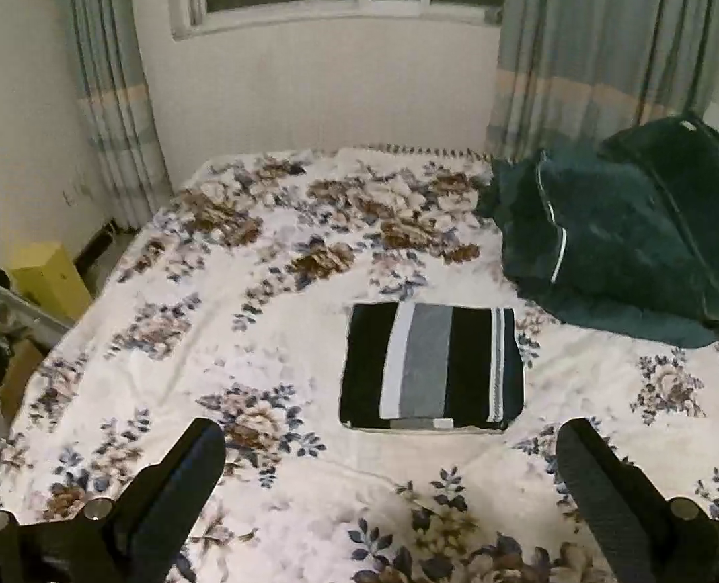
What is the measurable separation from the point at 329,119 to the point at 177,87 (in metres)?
0.719

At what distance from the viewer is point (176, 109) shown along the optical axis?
162.8cm

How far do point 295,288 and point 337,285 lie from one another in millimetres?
93

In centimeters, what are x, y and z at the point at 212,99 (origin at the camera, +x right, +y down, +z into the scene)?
(-65.0, -82.5, 158.7)

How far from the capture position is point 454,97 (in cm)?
147.3

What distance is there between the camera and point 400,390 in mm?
645

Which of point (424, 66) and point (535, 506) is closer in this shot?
point (535, 506)

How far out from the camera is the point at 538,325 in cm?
80.4

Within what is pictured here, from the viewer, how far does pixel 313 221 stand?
1091mm

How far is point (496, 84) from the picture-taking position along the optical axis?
1.345 meters

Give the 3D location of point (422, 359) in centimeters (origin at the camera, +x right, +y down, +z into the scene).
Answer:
(10.5, 11.3, 68.1)

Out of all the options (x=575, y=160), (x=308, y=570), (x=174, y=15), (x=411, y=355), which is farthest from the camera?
(x=174, y=15)

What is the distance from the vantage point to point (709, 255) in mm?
699

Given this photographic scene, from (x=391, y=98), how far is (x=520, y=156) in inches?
22.03

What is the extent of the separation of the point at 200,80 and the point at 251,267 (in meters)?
1.111

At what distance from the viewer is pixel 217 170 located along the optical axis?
1398 millimetres

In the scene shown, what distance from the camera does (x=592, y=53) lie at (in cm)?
115.6

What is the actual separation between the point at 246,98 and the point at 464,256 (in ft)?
3.941

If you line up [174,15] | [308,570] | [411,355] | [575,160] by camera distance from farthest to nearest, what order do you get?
[174,15] > [575,160] > [411,355] > [308,570]

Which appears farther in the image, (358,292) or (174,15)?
(174,15)

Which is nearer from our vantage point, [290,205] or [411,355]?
[411,355]

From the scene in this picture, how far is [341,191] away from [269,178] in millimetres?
272

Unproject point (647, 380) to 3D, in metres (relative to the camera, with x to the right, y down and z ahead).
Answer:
(0.580, 0.182, 0.683)
